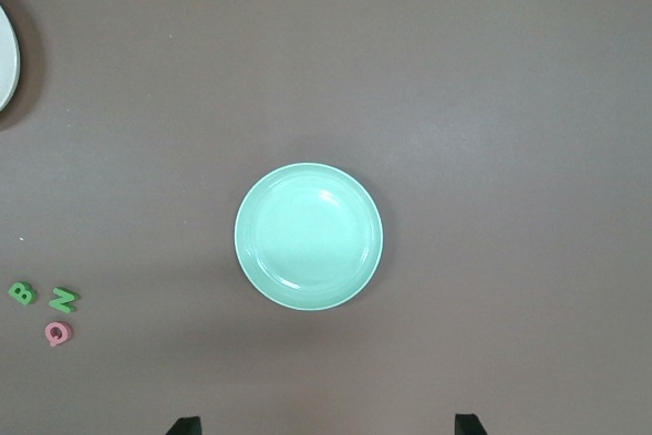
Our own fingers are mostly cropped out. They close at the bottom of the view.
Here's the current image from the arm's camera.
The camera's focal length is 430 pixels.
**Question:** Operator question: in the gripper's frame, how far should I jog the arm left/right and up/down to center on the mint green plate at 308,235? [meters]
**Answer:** Left by 0.052 metres and up by 0.054 metres

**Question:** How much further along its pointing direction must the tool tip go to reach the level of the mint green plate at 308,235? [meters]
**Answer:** 0.440 metres

